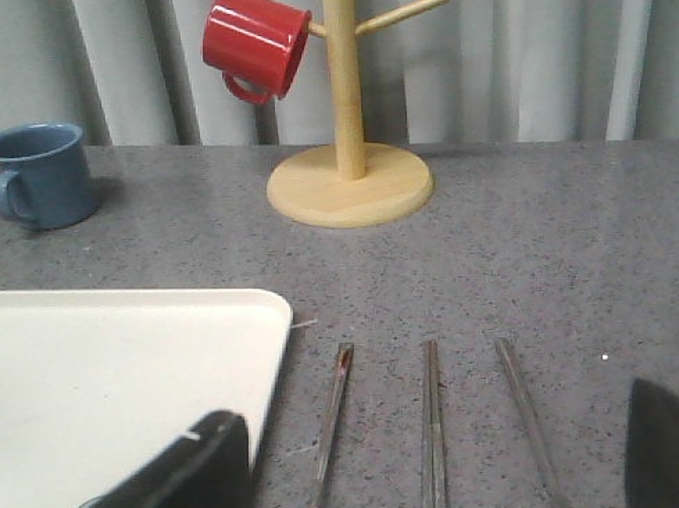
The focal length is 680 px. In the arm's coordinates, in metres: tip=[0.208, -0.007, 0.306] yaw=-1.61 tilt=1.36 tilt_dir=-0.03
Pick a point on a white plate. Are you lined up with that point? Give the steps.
White plate: at (104, 374)
Going straight down, the gripper lands: below the image
Error right in the image ≈ -0.213 m
Error up in the image ≈ 0.237 m
Image right, in the arm's axes = (cos(yaw), sin(yaw)) = (cos(-1.61), sin(-1.61)) = (-0.039, -0.999)
Image up, in the arm's axes = (-sin(yaw), cos(yaw)) = (0.999, -0.039)
Move = error right · image right + error up · image up = -0.213 · (-0.039, -0.999) + 0.237 · (0.999, -0.039) = (0.245, 0.204) m
New position = tip + move = (0.208, -0.007) + (0.245, 0.204) = (0.453, 0.197) m
Distance to move = √(0.245² + 0.204²) = 0.319 m
Lined up (within 0.02 m)? 0.319 ≥ 0.02, so no
